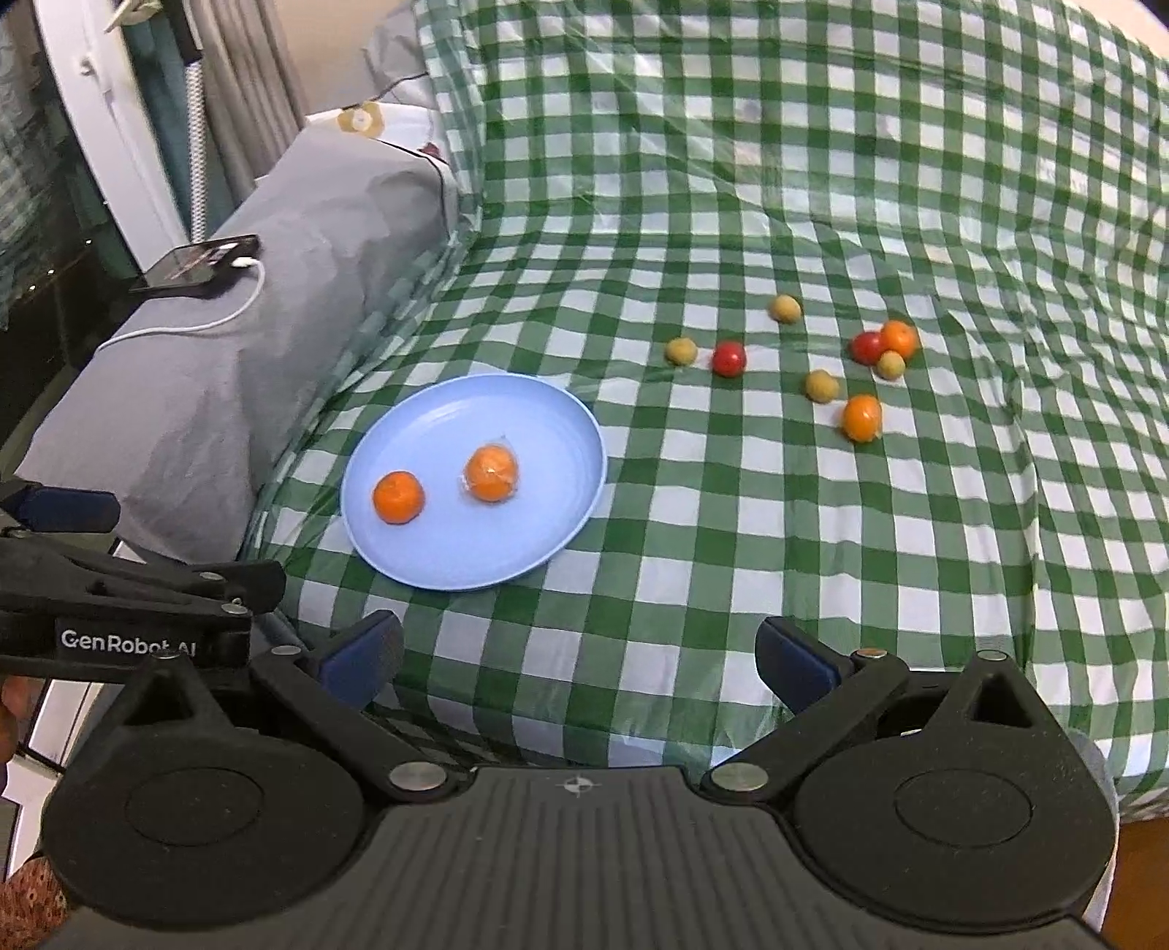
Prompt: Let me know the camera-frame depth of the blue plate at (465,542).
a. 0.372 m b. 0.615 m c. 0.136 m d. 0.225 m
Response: a.

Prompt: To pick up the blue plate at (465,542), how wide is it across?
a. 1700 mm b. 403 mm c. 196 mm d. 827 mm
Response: c.

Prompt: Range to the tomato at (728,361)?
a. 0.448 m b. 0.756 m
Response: a.

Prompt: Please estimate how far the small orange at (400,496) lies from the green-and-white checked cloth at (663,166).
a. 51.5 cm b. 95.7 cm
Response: a.

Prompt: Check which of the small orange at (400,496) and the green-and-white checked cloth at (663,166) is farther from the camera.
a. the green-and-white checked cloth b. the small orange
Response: a.

